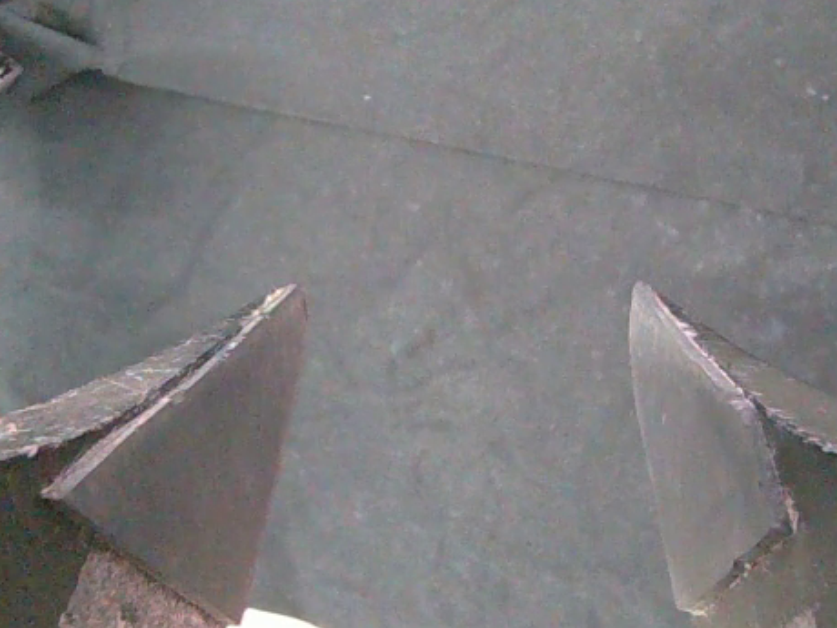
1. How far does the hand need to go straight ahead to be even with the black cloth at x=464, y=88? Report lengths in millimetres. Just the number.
148
